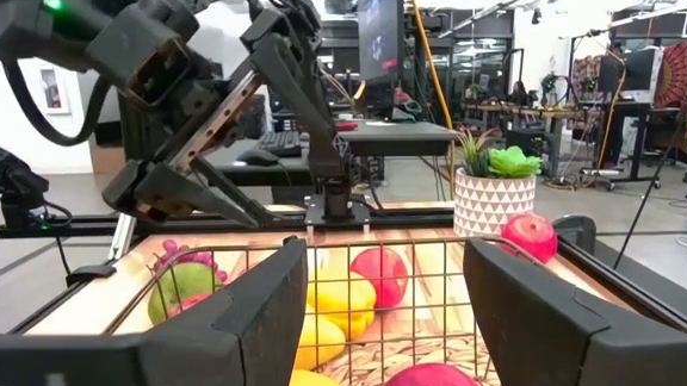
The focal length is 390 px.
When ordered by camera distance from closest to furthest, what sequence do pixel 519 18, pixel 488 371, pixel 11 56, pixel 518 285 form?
1. pixel 518 285
2. pixel 11 56
3. pixel 488 371
4. pixel 519 18

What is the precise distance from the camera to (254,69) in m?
0.303

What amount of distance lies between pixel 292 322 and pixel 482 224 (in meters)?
0.586

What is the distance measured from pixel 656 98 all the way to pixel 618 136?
561 mm

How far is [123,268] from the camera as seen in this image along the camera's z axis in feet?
1.935

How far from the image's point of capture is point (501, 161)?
0.603m

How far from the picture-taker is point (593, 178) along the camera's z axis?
4.406 meters

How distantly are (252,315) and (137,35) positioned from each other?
0.247 metres

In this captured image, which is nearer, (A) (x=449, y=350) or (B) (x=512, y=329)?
(B) (x=512, y=329)

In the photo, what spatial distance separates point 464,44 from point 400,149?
4821 mm

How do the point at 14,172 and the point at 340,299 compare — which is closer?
the point at 340,299

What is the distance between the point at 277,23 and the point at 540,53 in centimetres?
587.9

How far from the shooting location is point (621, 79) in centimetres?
415.6

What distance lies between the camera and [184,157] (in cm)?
28.9

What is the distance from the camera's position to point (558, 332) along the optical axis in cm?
6.5

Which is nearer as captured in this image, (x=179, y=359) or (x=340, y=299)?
(x=179, y=359)

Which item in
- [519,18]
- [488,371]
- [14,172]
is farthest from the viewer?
[519,18]

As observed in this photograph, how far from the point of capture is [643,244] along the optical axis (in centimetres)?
288.7

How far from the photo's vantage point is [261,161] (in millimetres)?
1066

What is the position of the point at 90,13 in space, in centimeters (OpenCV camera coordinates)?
(-17.0, -12.1, 26.2)

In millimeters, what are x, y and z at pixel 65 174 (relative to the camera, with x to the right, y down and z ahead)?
(-3286, -220, 4650)

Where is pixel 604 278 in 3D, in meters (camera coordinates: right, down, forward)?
(0.352, 0.115, 0.508)

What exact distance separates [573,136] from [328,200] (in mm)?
4987
